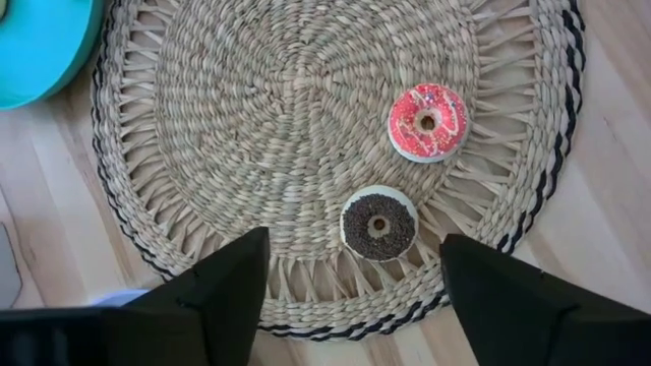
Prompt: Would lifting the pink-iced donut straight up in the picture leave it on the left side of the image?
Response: no

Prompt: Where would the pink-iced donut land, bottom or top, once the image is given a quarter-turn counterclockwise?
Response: top

